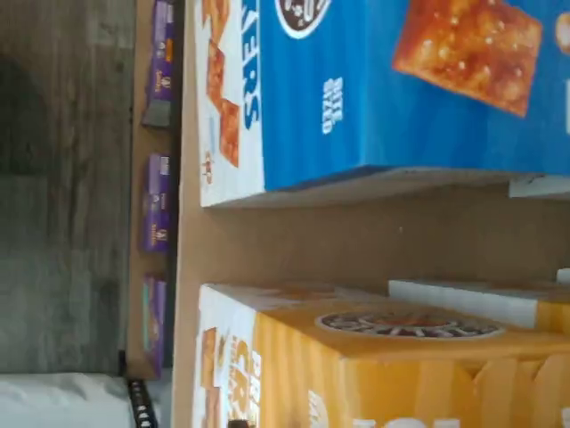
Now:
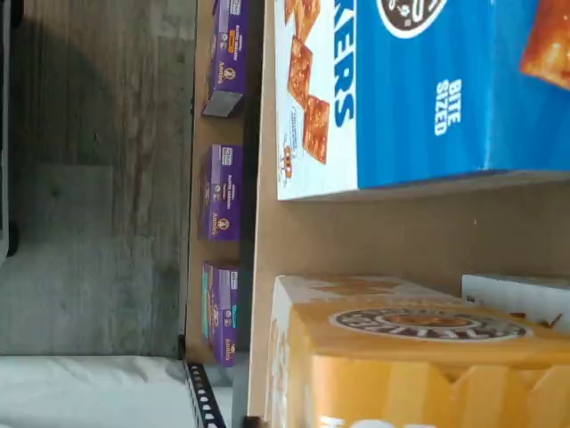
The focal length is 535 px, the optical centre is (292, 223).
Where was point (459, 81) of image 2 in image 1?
[340, 79]
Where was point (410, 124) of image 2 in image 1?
[303, 124]
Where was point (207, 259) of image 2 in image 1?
[146, 271]
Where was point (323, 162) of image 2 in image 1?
[236, 166]
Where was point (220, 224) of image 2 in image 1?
[159, 235]
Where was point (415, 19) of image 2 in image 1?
[306, 19]
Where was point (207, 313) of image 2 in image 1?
[147, 327]
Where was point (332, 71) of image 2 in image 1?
[241, 74]
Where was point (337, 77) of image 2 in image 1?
[245, 79]
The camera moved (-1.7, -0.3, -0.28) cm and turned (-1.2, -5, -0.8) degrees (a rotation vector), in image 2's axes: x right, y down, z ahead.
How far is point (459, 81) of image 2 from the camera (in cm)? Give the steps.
Same point in image 1: (340, 79)
Lens distortion: small
With the camera's turn undone = (340, 79) rotated by (1.2, 5, 0.8) degrees = (390, 66)
Shift in x = 390 - 459 = -69 px
Pixels from centre = 390 - 292 = 98 px
Depth = (focal length · move right - pixels from centre · move ahead) / shift = (535 · (-1.7) - 98 · (-0.28)) / (-69) = (-909.5 - (-27.44)) / (-69) = -882.06 / (-69) = 12.8 cm
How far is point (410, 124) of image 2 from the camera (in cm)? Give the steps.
Same point in image 1: (303, 124)
Lens distortion: small
With the camera's turn undone = (303, 124) rotated by (1.2, 5, 0.8) degrees = (352, 112)
Shift in x = 352 - 410 = -58 px
Pixels from centre = 352 - 292 = 60 px
Depth = (focal length · move right - pixels from centre · move ahead) / shift = (535 · (-1.7) - 60 · (-0.28)) / (-58) = (-909.5 - (-16.8)) / (-58) = -892.7 / (-58) = 15.4 cm
